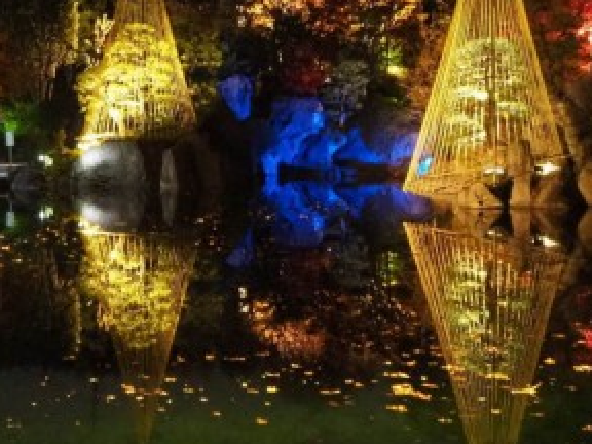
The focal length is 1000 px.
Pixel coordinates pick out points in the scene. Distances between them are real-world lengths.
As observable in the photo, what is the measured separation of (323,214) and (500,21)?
4.82 meters

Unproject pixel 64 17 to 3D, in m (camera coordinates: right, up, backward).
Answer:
(-6.10, 5.41, -25.71)

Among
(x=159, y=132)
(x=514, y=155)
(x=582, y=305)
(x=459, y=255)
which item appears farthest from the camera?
(x=159, y=132)

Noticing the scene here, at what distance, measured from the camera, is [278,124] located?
1242 inches

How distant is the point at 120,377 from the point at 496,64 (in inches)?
510

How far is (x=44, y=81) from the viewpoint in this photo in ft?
85.5

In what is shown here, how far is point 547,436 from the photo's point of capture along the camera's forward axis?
621cm

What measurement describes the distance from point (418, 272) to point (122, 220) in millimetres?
7217

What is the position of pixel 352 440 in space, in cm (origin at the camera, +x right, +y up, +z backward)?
(31, -124, -600)

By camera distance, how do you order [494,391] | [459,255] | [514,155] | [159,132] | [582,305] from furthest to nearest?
[159,132], [514,155], [459,255], [582,305], [494,391]

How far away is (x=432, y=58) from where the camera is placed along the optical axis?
90.4 ft

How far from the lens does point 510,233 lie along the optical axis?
16.3 meters

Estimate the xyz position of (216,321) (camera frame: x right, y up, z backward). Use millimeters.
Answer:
(-728, -903, -9236)

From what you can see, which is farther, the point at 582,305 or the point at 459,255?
the point at 459,255

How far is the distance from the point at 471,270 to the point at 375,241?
10.2 feet

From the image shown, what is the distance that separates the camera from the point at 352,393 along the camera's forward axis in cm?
700

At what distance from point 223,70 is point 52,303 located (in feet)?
72.0

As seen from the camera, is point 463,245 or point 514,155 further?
point 514,155

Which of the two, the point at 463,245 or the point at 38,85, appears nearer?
the point at 463,245

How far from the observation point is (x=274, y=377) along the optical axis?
290 inches

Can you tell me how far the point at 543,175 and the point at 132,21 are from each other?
935cm

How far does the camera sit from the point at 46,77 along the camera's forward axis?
2607 centimetres

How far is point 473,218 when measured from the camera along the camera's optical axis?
1830 centimetres
